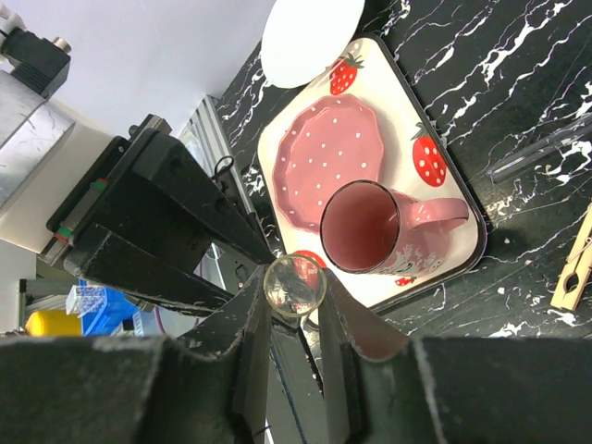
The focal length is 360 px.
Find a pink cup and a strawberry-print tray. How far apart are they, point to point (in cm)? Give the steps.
Pink cup: pixel (376, 230), depth ≈ 40.1 cm
Strawberry-print tray: pixel (373, 79), depth ≈ 48.5 cm
Gap in the image plane ≈ 20.3 cm
Depth gap = 48.5 - 40.1 = 8.4 cm
Straight-line distance = √(gap in the image plane² + depth gap²) = √(20.3² + 8.4²) = 22.0 cm
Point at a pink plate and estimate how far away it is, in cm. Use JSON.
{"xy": [331, 147], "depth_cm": 51.0}
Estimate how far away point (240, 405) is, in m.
0.07
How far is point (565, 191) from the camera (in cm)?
32.6
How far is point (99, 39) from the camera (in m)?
0.63
